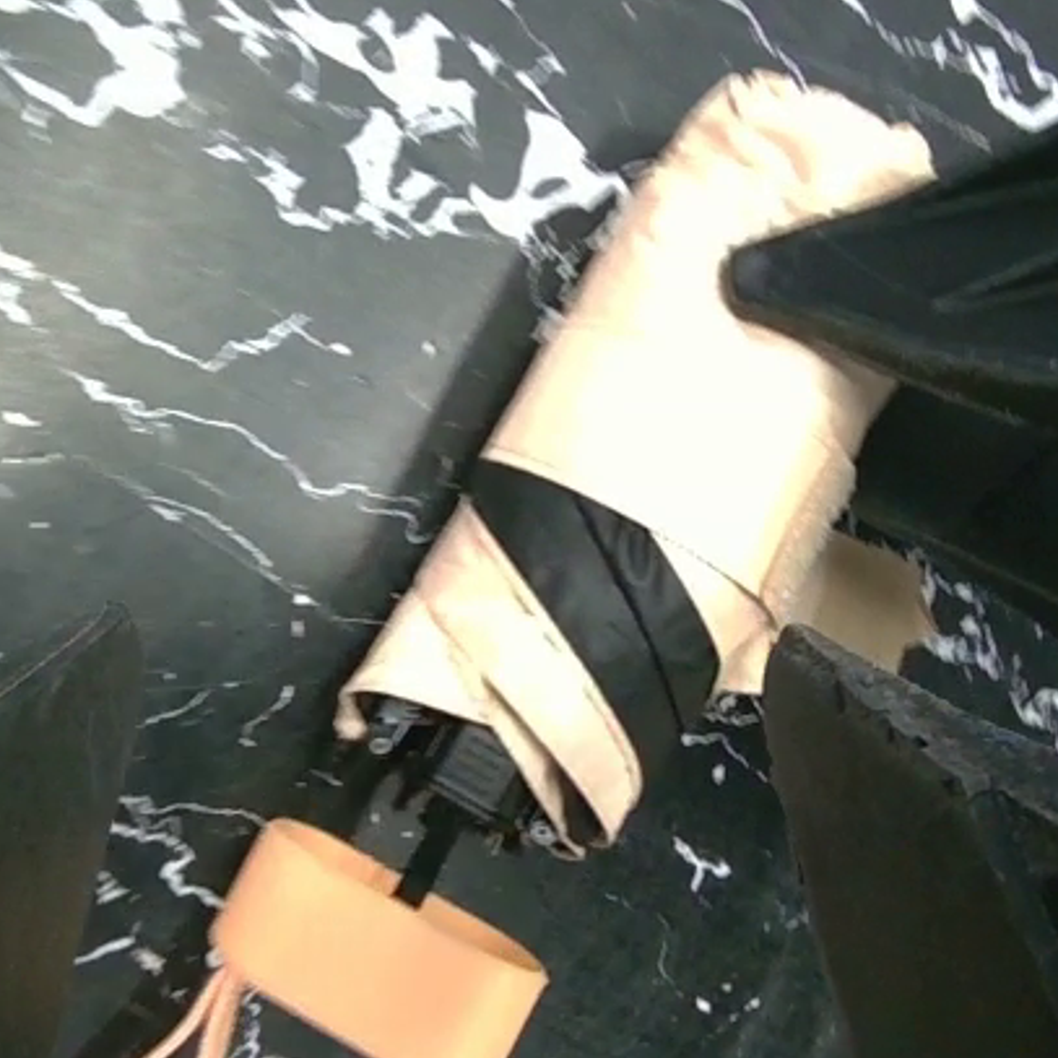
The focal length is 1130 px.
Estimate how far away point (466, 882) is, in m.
0.223
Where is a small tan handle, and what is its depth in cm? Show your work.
Pixel: (399, 976)
Edge pixels: (236, 880), (513, 1041)
Span in pixels = sqrt((513 - 236)^2 + (1041 - 880)^2) = 320 px
Real span: about 5.1 cm
Depth = focal length * real span / span in pixels = 1130 * 5.1 / 320 = 18.0 cm
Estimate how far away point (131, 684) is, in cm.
15.0
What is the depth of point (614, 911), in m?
0.235
